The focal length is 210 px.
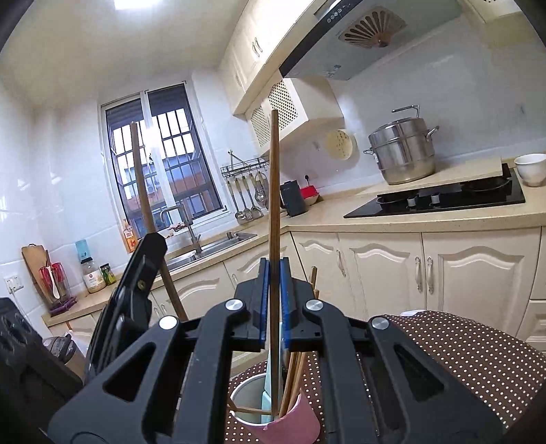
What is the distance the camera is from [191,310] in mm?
968

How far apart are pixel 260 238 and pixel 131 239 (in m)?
0.995

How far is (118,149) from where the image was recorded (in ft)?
4.414

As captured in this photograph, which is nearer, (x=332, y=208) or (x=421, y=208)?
(x=421, y=208)

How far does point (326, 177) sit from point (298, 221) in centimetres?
57.3

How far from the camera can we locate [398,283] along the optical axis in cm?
64.5

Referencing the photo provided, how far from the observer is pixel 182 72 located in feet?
4.630

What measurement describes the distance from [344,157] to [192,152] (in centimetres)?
120.3

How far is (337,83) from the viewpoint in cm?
109.4

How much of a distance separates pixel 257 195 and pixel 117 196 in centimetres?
115.8

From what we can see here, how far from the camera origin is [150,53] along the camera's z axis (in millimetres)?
997

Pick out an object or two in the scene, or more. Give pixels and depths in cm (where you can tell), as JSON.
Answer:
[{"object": "black cooktop", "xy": [441, 199], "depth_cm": 52.7}, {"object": "steel stockpot", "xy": [402, 150], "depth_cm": 65.5}, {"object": "white bowl", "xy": [531, 168]}, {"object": "sink", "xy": [208, 247]}]

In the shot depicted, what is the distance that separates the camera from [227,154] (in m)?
1.621

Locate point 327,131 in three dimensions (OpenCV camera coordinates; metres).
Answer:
(0.382, -0.631, 1.359)

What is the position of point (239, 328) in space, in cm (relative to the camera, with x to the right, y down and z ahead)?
(-1.3, 4.0, 7.2)

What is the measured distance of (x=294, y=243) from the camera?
48.56 inches

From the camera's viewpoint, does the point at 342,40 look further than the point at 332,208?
No

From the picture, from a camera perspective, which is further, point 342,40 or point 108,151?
point 108,151
